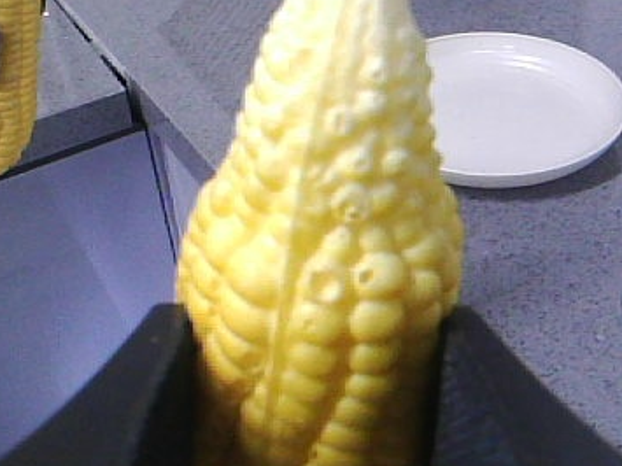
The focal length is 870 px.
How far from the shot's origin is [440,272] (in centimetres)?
11.0

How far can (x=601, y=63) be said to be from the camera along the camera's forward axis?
0.743 metres

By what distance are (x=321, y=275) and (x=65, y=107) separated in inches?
28.59

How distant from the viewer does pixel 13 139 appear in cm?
30.6

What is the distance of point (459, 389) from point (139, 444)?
0.037 m

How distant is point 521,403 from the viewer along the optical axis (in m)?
0.093

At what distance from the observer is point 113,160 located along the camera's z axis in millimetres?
819

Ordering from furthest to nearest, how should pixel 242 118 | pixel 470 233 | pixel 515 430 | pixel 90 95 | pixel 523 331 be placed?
1. pixel 90 95
2. pixel 470 233
3. pixel 523 331
4. pixel 242 118
5. pixel 515 430

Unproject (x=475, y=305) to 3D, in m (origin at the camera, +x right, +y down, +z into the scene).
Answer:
(0.105, 0.045, 0.555)

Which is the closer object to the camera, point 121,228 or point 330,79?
point 330,79

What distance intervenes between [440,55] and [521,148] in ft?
0.434

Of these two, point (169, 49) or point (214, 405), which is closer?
point (214, 405)

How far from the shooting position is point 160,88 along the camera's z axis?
0.787 m

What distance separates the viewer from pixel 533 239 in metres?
0.593

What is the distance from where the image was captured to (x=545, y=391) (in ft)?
0.315

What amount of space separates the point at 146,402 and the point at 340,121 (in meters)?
0.037

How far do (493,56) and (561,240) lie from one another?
0.221 m

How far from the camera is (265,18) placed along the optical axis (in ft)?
2.844

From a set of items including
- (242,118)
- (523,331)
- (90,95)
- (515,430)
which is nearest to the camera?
(515,430)

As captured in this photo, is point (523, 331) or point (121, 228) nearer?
point (523, 331)

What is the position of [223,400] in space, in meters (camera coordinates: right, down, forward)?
(-0.011, 0.020, 0.109)

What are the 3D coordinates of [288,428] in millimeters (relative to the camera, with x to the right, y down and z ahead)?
(-3, 23, 107)
